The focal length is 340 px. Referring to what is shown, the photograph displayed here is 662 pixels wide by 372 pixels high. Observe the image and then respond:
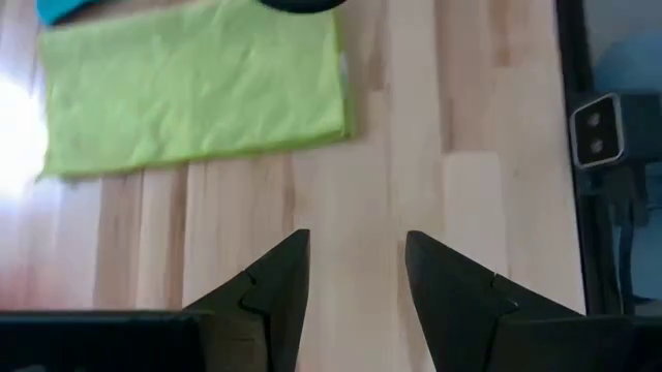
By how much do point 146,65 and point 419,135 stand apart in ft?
0.883

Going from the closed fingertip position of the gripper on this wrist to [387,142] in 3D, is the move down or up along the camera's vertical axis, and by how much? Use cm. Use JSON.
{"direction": "up", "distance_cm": 5.8}

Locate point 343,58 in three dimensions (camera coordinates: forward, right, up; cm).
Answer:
(29.5, 0.9, 11.6)

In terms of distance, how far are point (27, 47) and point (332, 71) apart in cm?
32.8

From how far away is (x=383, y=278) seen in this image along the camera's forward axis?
267 mm

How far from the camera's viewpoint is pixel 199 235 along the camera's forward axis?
0.964 ft

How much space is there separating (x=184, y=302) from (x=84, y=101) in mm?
224

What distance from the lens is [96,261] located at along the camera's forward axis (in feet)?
1.002

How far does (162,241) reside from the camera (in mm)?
298

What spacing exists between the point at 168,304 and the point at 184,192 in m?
0.098

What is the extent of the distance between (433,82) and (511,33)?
0.247ft

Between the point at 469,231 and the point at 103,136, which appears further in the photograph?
the point at 103,136

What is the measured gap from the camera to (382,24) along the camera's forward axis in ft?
0.963

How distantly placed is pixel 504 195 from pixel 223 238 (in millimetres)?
234

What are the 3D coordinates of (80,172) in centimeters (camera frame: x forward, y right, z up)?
(32.0, -24.5, 1.7)

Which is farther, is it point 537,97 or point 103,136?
point 103,136

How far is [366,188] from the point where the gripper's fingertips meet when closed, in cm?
17.0

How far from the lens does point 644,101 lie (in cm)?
20.3

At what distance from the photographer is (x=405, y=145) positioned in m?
0.277

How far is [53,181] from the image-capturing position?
1.060 ft

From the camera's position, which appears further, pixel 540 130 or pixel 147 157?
pixel 147 157

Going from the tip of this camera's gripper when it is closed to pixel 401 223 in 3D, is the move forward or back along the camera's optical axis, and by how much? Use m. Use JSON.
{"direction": "forward", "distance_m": 0.160}

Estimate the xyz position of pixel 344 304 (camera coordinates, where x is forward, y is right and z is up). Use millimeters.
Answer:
(269, 9, -92)

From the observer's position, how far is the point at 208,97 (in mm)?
309

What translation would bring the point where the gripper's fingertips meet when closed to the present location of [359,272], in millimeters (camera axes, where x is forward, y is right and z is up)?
(160, 11, -48)
